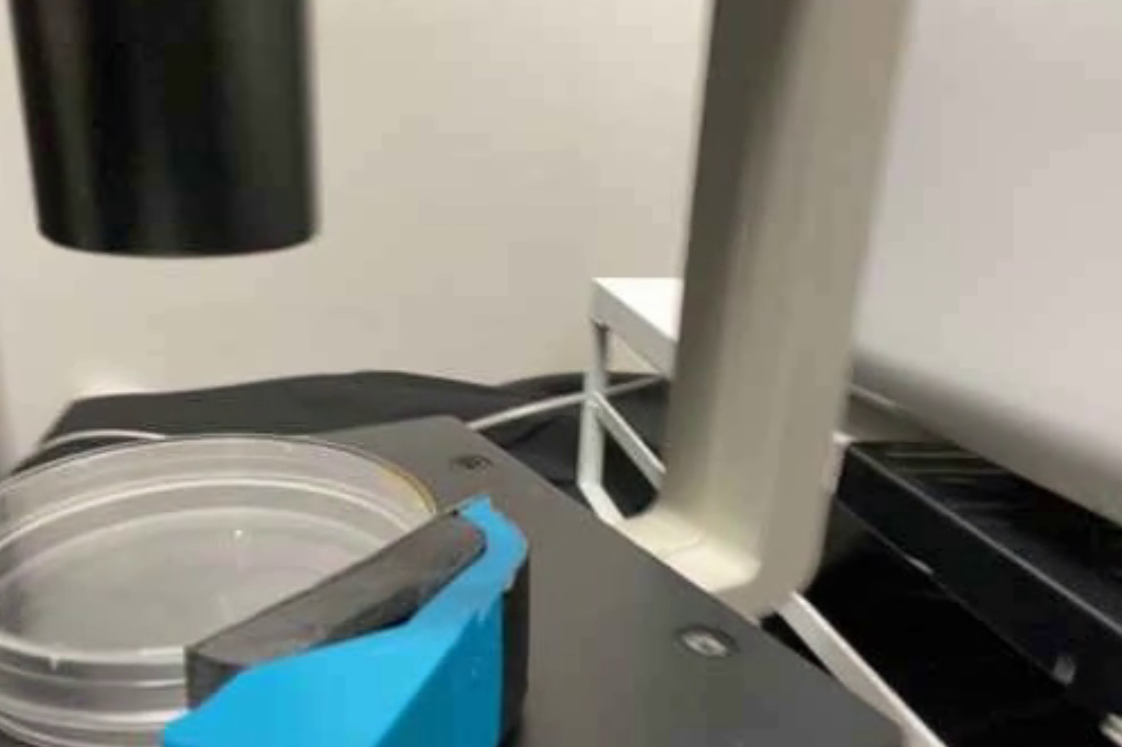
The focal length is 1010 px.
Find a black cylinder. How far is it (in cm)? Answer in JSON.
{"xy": [163, 82], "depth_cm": 13.5}
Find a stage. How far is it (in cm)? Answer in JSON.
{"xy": [673, 734], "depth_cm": 16.3}
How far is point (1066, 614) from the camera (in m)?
0.260
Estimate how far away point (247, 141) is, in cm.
14.2
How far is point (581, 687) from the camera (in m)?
0.174
